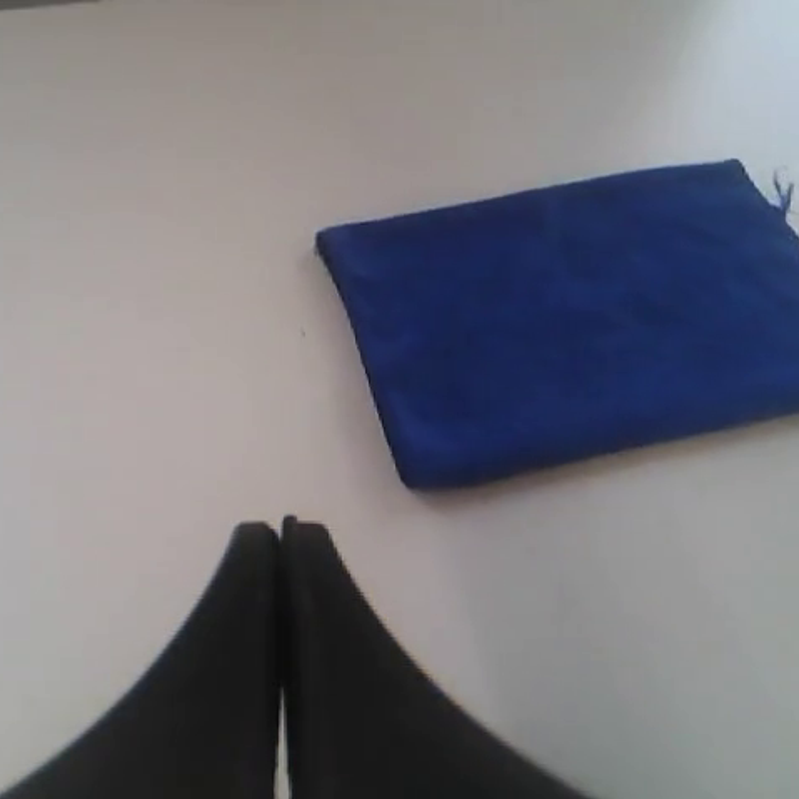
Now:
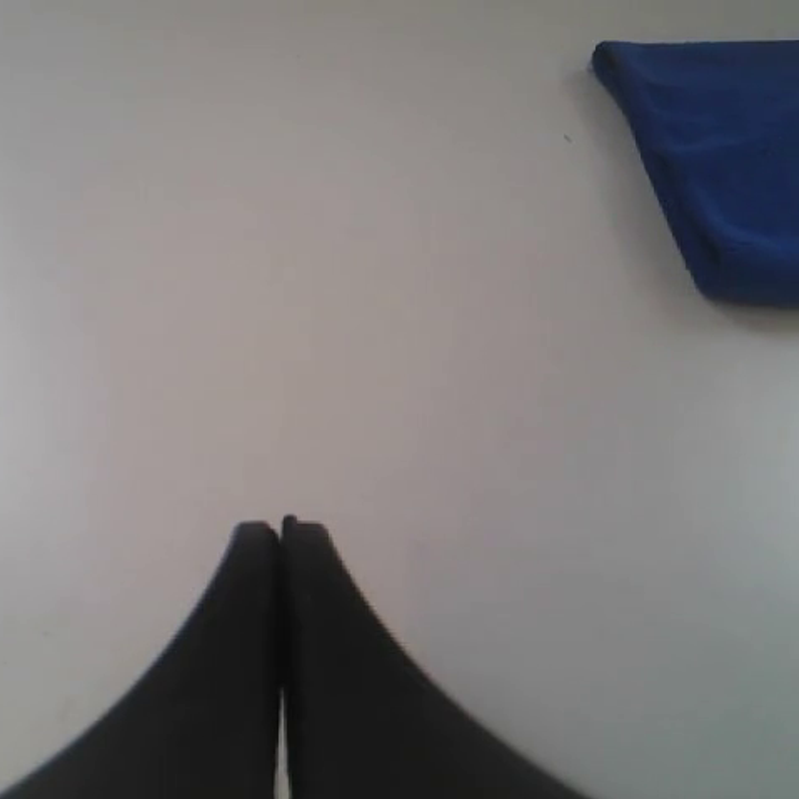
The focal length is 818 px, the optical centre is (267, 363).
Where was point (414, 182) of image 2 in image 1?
[191, 403]
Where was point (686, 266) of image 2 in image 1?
[392, 459]
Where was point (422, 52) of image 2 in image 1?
[184, 244]
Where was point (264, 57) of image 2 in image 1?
[50, 269]
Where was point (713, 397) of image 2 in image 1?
[411, 582]
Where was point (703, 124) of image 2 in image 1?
[397, 322]
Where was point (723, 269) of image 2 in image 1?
[411, 474]
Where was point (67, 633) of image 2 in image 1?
out of view
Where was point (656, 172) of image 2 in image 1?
[367, 374]
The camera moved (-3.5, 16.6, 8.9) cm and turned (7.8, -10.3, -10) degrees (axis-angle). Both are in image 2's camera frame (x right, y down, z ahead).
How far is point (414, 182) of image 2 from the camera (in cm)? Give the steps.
Same point in image 1: (191, 403)
Lens distortion: small
Corrected for the turn = (191, 403) rotated by (-7.8, 10.3, 10) degrees = (322, 515)
Shift in y = 515 - 182 = 333 px
Pixels from centre = 515 - 363 = 152 px
Depth = (focal length * move down - pixels from centre * move ahead) / shift = (818 * 16.6 - 152 * 8.9) / 333 = (13578.8 - 1352.8) / 333 = 12226 / 333 = 36.7 cm
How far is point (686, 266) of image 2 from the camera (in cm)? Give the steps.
Same point in image 1: (392, 459)
Lens distortion: small
Corrected for the turn = (392, 459) rotated by (-7.8, 10.3, 10) degrees = (523, 617)
Shift in y = 617 - 266 = 351 px
Pixels from centre = 617 - 363 = 254 px
Depth = (focal length * move down - pixels from centre * move ahead) / shift = (818 * 16.6 - 254 * 8.9) / 351 = (13578.8 - 2260.6) / 351 = 11318.2 / 351 = 32.2 cm
